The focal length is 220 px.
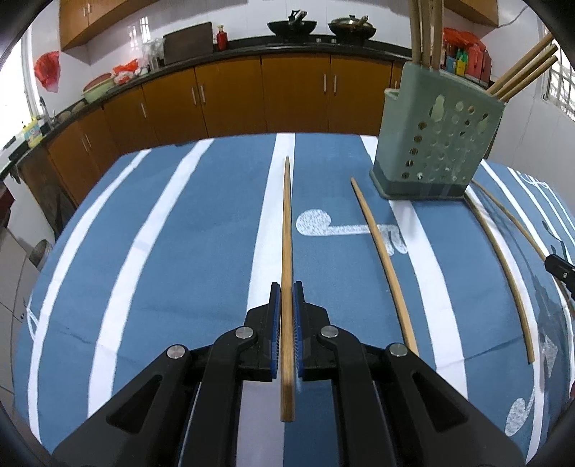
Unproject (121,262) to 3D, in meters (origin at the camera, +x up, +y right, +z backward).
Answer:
(-0.029, -0.163, -0.174)

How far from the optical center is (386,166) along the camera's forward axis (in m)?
0.21

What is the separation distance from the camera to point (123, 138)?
1.16 meters

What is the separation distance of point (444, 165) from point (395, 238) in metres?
0.10

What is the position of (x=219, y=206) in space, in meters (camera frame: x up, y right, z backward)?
(0.028, -0.069, -0.219)

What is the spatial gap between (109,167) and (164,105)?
60.1 cm

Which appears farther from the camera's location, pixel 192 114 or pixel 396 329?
pixel 192 114

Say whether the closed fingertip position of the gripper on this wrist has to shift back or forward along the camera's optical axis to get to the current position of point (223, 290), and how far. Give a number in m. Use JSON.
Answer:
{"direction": "forward", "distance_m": 0.027}

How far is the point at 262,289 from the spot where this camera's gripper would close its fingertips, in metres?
0.03

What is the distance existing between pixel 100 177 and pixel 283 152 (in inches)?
58.99

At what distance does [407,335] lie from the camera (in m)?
0.12

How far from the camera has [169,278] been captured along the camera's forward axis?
0.537 ft

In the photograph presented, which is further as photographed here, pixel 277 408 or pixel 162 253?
pixel 162 253

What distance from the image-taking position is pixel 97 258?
6.95 inches

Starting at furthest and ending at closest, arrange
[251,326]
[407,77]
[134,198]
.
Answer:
[134,198], [407,77], [251,326]

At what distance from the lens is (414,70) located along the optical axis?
0.373ft

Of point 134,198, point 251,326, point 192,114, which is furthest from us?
point 192,114

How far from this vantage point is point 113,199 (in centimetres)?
24.2

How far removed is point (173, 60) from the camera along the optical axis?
117.1 cm

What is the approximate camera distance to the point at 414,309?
0.14 m

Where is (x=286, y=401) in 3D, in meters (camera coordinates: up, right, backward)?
(-0.080, 0.000, -0.083)

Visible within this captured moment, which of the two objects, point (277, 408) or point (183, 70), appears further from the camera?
point (183, 70)

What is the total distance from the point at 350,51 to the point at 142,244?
1.32 metres

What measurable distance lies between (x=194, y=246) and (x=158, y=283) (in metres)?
0.05

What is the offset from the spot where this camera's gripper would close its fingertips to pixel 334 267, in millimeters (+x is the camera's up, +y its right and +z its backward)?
(8, 37, -37)

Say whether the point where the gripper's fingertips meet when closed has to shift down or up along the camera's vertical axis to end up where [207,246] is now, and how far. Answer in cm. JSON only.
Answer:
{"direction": "up", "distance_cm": 2.3}

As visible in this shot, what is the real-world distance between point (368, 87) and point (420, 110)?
1232mm
